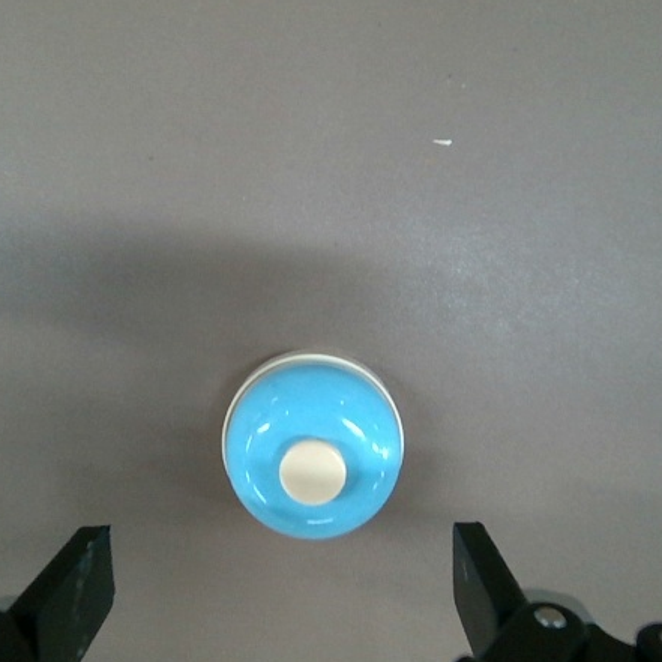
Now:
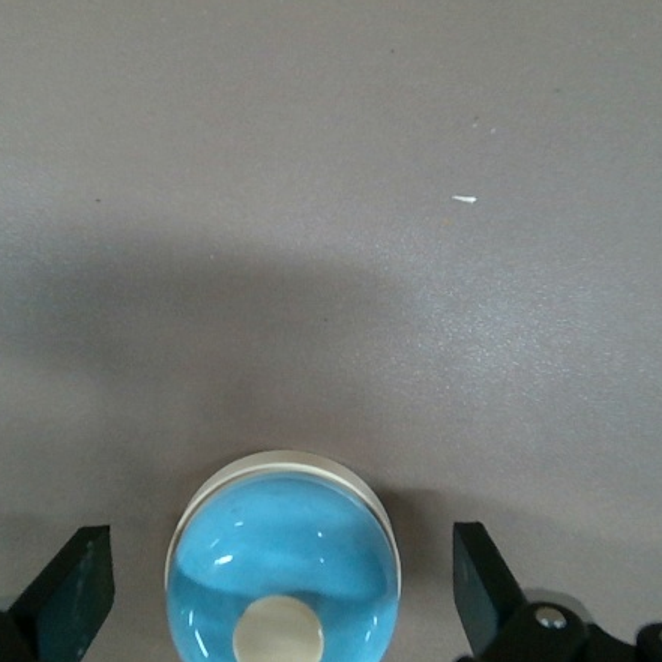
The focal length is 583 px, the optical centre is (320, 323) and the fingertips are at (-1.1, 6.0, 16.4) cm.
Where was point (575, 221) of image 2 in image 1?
[533, 155]
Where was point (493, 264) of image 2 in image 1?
[467, 194]
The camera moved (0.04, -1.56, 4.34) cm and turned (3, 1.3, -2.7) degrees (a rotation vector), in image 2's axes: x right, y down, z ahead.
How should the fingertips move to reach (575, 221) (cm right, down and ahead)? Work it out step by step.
Same point in image 1: (533, 155)
Lens distortion: small
With the camera's turn undone = (533, 155) rotated by (-3, -1.3, 2.7) degrees = (522, 198)
Shift in x = 522 - 575 = -53 px
Pixels from centre = 522 - 320 = 202 px
Depth = (focal length * move right - pixels from centre * move ahead) / shift = (583 * 0.04 - 202 * 4.34) / (-53) = (23.32 - 876.68) / (-53) = -853.36 / (-53) = 16.1 cm
Right of the camera = (x - centre x) * depth / focal length = (575 - 320) * 16.1 / 583 = 7.0 cm
Down from the camera = (y - centre y) * depth / focal length = (221 - 323) * 16.1 / 583 = -2.8 cm
Offset = (right, down, depth) - fingertips = (7.0, -2.8, 16.1) - (-1.1, 6.0, 16.4) = (8.1, -8.8, -0.3) cm
Between the fingers? no
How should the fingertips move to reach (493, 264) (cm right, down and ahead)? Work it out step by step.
Same point in image 1: (467, 194)
Lens distortion: small
With the camera's turn undone = (467, 194) rotated by (-3, -1.3, 2.7) degrees = (457, 233)
Shift in x = 457 - 493 = -36 px
Pixels from centre = 457 - 320 = 137 px
Depth = (focal length * move right - pixels from centre * move ahead) / shift = (583 * 0.04 - 137 * 4.34) / (-36) = (23.32 - 594.58) / (-36) = -571.26 / (-36) = 15.9 cm
Right of the camera = (x - centre x) * depth / focal length = (493 - 320) * 15.9 / 583 = 4.7 cm
Down from the camera = (y - centre y) * depth / focal length = (264 - 323) * 15.9 / 583 = -1.6 cm
Offset = (right, down, depth) - fingertips = (4.7, -1.6, 15.9) - (-1.1, 6.0, 16.4) = (5.8, -7.6, -0.5) cm
Between the fingers? no
